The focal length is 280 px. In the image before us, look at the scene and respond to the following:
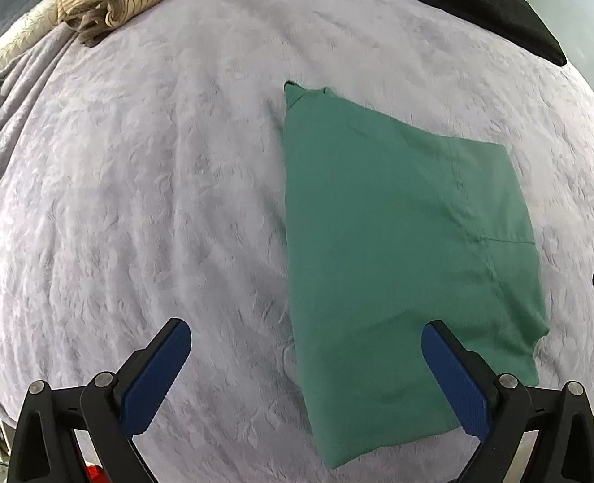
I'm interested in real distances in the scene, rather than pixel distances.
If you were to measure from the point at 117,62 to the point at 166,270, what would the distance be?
18.94 inches

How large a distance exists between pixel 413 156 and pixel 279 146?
0.147 metres

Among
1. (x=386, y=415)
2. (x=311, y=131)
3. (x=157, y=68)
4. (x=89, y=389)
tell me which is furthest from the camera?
(x=157, y=68)

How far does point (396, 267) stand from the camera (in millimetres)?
219

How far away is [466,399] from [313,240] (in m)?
0.185

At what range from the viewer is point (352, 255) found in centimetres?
22.6

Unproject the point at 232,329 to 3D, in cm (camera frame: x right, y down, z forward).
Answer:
(-6.1, 8.4, 25.2)

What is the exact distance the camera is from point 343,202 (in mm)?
240

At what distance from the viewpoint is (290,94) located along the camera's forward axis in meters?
0.303

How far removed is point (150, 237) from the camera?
288mm

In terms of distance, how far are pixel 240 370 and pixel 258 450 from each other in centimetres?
8.8

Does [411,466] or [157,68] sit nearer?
[411,466]

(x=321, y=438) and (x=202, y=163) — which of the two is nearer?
(x=321, y=438)

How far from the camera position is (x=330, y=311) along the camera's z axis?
214 millimetres

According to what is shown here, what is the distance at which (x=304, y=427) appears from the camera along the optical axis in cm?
22.1

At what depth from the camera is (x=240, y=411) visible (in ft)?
0.748

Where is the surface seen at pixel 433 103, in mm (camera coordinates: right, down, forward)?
(189, -192, 319)

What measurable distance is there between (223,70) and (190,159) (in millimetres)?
166

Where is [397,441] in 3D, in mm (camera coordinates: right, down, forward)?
(78, 157, 168)

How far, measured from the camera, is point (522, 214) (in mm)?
225

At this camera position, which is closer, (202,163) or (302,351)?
(302,351)

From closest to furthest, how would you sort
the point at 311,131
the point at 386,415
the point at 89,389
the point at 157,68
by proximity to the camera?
the point at 89,389
the point at 386,415
the point at 311,131
the point at 157,68

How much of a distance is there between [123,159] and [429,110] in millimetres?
430
